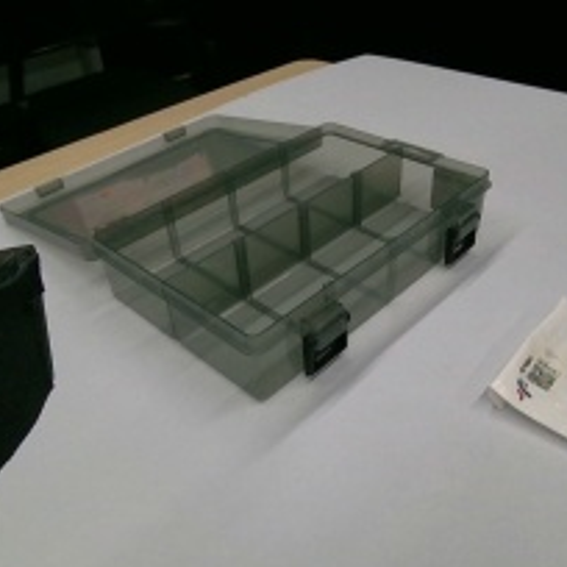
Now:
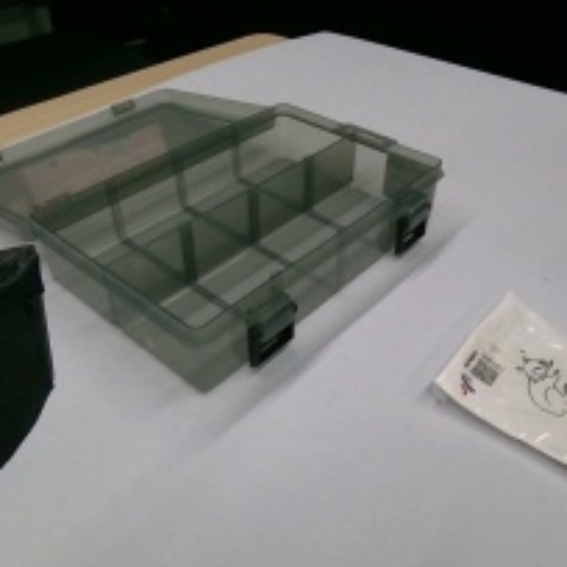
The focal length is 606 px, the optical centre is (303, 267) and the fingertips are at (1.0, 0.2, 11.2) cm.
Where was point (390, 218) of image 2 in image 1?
[438, 229]
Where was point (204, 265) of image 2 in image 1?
[257, 279]
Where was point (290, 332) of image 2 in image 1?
[344, 340]
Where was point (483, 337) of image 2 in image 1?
[538, 343]
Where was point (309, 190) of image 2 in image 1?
[357, 205]
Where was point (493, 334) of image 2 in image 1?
[548, 340]
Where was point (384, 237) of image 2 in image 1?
[434, 248]
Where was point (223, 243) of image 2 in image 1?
[275, 258]
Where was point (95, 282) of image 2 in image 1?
[156, 296]
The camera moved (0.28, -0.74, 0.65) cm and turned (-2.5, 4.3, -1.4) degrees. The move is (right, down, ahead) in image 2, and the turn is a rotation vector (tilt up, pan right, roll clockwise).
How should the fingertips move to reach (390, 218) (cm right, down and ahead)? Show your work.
Same point in image 1: (438, 229)
Lens distortion: small
Corrected for the turn = (438, 229) rotated by (2.5, -4.3, 1.4) degrees = (393, 206)
Disparity in y = 206 - 218 = -12 px
Pixels from centre = 206 - 267 = -61 px
Depth = (focal length × move down - pixels from centre × move ahead) / disparity = (606 × (-0.74) - (-61) × 0.65) / (-12) = (-448.44 - (-39.65)) / (-12) = -408.79 / (-12) = 34.1 cm
Right of the camera = (x - centre x) × depth / focal length = (390 - 303) × 34.1 / 606 = 4.9 cm
Down from the camera = (y - centre y) × depth / focal length = (218 - 267) × 34.1 / 606 = -2.8 cm
From the fingertips = (right, down, depth) - fingertips = (4.9, -2.8, 34.1) - (1.0, 0.2, 11.2) = (3.9, -3.0, 22.9) cm
Between the fingers? no
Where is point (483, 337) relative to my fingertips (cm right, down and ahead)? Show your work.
Same point in image 1: (538, 343)
Lens distortion: small
Corrected for the turn = (538, 343) rotated by (2.5, -4.3, 1.4) degrees = (485, 320)
Disparity in y = 320 - 337 = -17 px
Pixels from centre = 320 - 267 = 53 px
Depth = (focal length × move down - pixels from centre × move ahead) / disparity = (606 × (-0.74) - 53 × 0.65) / (-17) = (-448.44 - 34.45) / (-17) = -482.89 / (-17) = 28.4 cm
Right of the camera = (x - centre x) × depth / focal length = (483 - 303) × 28.4 / 606 = 8.4 cm
Down from the camera = (y - centre y) × depth / focal length = (337 - 267) × 28.4 / 606 = 3.3 cm
From the fingertips = (right, down, depth) - fingertips = (8.4, 3.3, 28.4) - (1.0, 0.2, 11.2) = (7.4, 3.1, 17.2) cm
Between the fingers? no
